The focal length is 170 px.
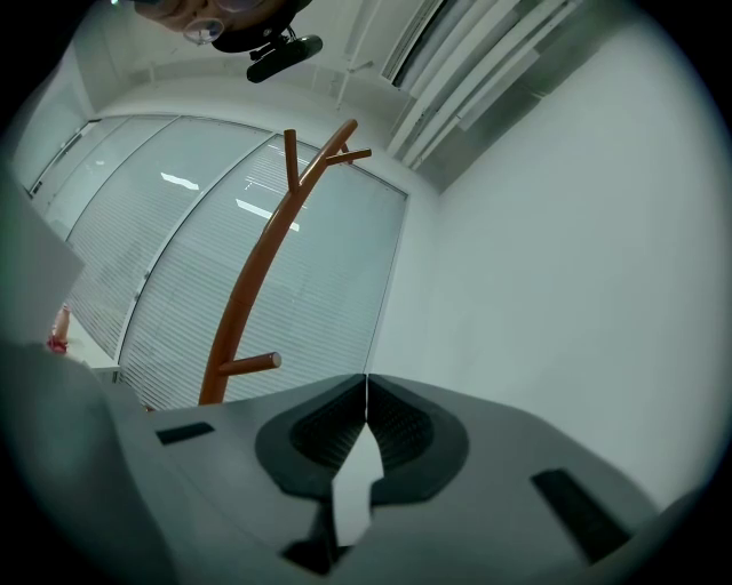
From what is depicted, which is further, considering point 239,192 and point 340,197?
point 340,197

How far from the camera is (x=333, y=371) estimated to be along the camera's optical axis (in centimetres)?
64.1

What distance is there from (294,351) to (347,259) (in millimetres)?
428

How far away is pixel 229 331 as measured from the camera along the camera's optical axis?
0.581 feet

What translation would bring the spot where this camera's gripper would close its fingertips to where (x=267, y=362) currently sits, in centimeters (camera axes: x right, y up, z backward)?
(-9.4, -2.1, -4.5)

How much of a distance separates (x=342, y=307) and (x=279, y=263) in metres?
0.305

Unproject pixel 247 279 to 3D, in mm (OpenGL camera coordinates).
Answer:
(-152, 13, -193)

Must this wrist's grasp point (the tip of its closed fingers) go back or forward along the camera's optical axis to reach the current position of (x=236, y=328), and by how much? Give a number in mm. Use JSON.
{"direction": "forward", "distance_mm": 76}

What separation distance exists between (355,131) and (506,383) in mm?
1497

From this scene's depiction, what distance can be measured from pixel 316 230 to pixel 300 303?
0.319m

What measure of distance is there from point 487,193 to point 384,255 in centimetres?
58.1

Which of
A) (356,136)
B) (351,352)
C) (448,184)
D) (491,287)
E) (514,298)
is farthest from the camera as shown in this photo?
(448,184)

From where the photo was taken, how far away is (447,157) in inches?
43.08

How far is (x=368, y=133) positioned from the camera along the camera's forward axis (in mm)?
959

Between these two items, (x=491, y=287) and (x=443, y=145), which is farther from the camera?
(x=443, y=145)

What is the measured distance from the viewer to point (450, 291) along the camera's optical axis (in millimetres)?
720

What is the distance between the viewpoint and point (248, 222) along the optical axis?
0.573 metres

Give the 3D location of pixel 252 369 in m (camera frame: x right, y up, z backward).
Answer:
(-0.122, -0.085, -0.153)

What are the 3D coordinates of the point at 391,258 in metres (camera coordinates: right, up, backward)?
(0.116, 0.151, -0.828)

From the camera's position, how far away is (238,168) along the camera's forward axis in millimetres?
584

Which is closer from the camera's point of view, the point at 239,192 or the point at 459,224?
the point at 239,192

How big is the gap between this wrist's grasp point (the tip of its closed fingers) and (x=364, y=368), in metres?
0.642

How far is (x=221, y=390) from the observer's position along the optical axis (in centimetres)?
16.0

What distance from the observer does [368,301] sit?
0.747 meters

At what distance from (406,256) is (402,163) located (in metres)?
0.693

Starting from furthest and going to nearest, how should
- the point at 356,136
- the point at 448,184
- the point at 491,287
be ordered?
the point at 448,184, the point at 356,136, the point at 491,287

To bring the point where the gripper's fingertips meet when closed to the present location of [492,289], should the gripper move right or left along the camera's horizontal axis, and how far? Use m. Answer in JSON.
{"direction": "right", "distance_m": 0.437}
